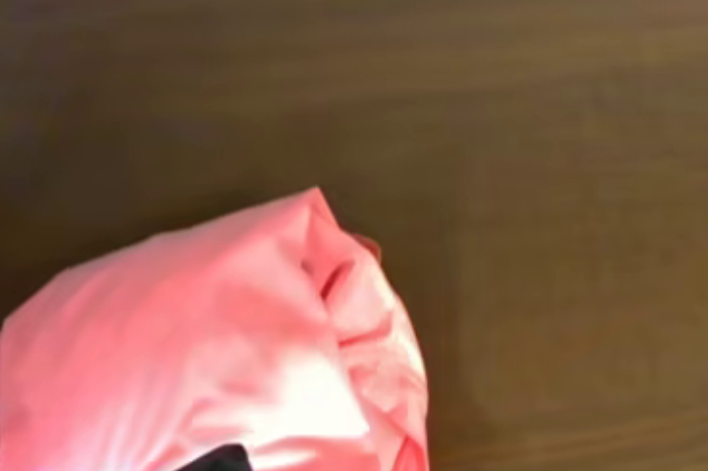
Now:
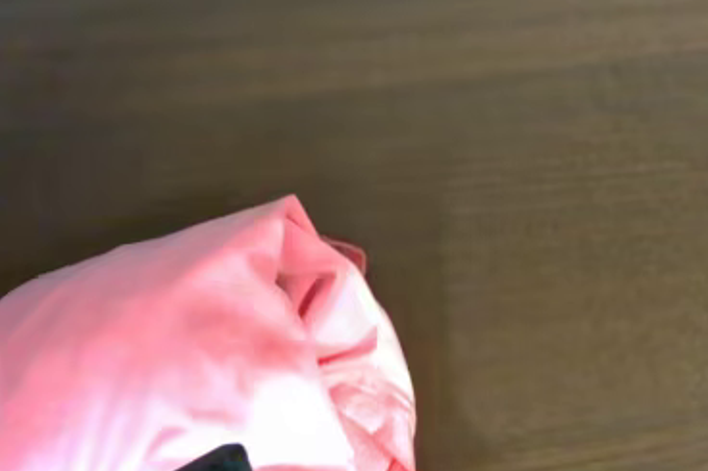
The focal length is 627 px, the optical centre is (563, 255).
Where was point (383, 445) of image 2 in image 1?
[397, 423]
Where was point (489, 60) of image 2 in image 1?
[499, 67]
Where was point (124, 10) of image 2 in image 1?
[158, 23]
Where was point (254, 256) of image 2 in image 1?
[281, 242]
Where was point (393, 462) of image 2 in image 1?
[406, 439]
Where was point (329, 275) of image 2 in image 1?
[349, 263]
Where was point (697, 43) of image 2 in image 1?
[696, 50]
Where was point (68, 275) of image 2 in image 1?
[111, 261]
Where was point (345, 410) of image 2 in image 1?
[362, 389]
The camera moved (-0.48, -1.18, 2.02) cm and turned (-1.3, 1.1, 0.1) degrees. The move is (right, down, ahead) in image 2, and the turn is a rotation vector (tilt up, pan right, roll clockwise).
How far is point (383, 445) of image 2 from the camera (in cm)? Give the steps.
In image 1: (397, 423)
Lens distortion: small
With the camera's turn undone = (397, 423) rotated by (1.3, -1.1, -0.1) degrees = (385, 409)
Disparity in y = 409 - 445 = -36 px
Pixels from centre = 409 - 255 = 154 px
Depth = (focal length · move down - pixels from centre · move ahead) / disparity = (627 · (-1.18) - 154 · 2.02) / (-36) = (-739.86 - 311.08) / (-36) = -1050.94 / (-36) = 29.2 cm
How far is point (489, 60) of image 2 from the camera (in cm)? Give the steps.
In image 1: (499, 67)
Lens distortion: small
With the camera's turn undone = (499, 67) rotated by (1.3, -1.1, -0.1) degrees = (486, 51)
Disparity in y = 51 - 60 = -9 px, too small to triangulate
Depth by eye ≈ 41.6 cm
